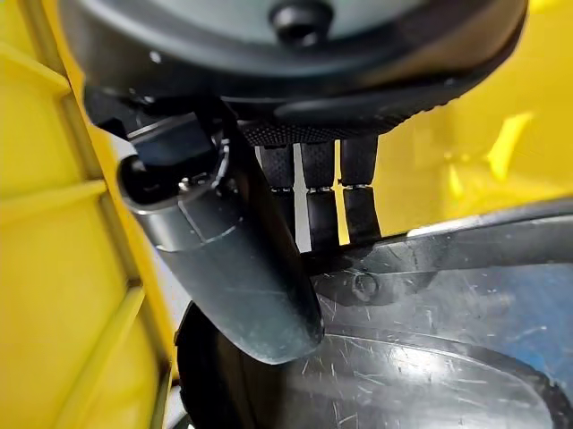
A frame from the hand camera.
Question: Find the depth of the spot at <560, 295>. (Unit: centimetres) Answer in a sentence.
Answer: The photo places the spot at <560, 295> at a depth of 7.3 cm.

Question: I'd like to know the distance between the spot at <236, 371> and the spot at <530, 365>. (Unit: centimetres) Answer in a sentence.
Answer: The actual distance between the spot at <236, 371> and the spot at <530, 365> is close to 11.8 cm.

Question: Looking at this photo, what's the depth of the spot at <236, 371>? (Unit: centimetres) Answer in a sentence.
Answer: Seen from the camera, the spot at <236, 371> lies at a depth of 13.6 cm.

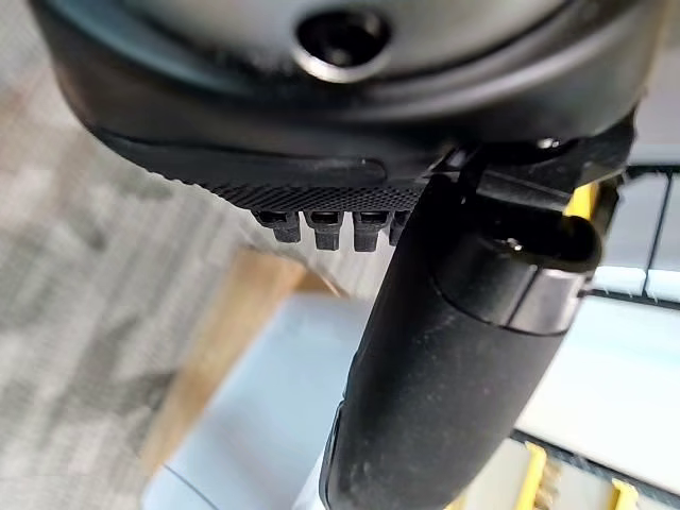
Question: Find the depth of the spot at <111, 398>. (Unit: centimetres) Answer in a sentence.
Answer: The photo places the spot at <111, 398> at a depth of 60.6 cm.

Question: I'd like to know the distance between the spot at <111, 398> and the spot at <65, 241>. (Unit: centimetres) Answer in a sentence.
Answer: The actual distance between the spot at <111, 398> and the spot at <65, 241> is close to 30.7 cm.

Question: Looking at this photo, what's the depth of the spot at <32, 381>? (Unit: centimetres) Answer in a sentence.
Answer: Seen from the camera, the spot at <32, 381> lies at a depth of 51.1 cm.

